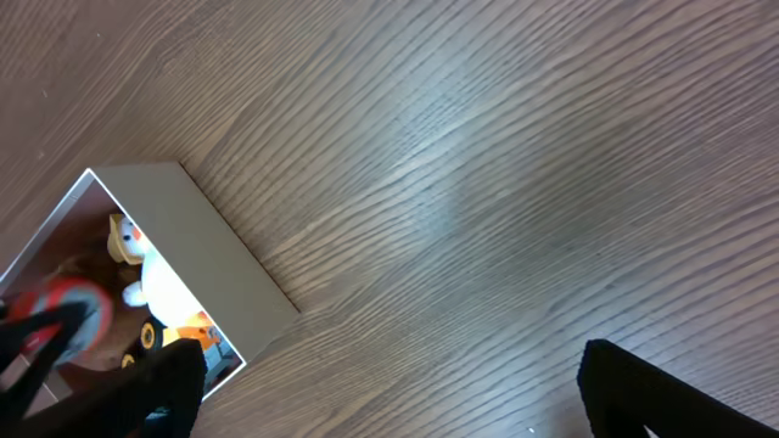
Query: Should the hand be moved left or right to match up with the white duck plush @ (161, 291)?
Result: Left
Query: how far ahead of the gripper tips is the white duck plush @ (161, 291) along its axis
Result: 7.8 inches
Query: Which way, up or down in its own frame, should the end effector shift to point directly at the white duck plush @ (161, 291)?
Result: Down
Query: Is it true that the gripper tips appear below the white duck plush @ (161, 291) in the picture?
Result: Yes
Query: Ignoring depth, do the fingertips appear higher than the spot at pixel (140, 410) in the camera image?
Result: Yes
